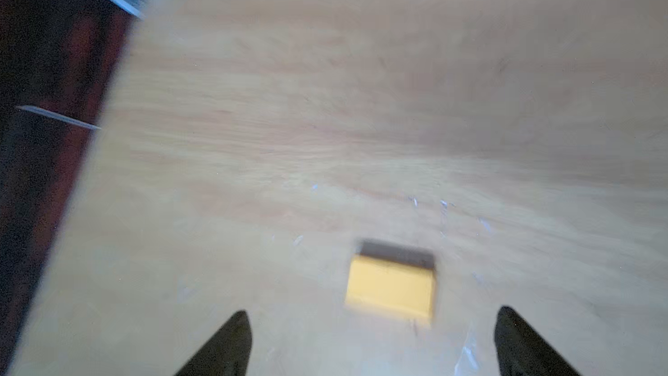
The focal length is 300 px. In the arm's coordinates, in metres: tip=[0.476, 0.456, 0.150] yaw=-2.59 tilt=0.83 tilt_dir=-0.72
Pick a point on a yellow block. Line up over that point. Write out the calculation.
Yellow block: pixel (392, 287)
Where the gripper would land: (425, 289)
Error right in the image ≈ -0.023 m
Error up in the image ≈ 0.000 m
Image right, in the arm's axes = (cos(yaw), sin(yaw)) = (cos(-2.59), sin(-2.59)) = (-0.852, -0.524)
Image up, in the arm's axes = (-sin(yaw), cos(yaw)) = (0.524, -0.852)
Move = error right × image right + error up × image up = -0.023 × (-0.852, -0.524) + 0.000 × (0.524, -0.852) = (0.020, 0.012) m
Goal = tip + move = (0.476, 0.456) + (0.020, 0.012) = (0.496, 0.468) m
Length of the move = √(0.020² + 0.012²) = 0.023 m
Lined up to begin with (within 0.02 m)? 0.023 ≥ 0.02, so no
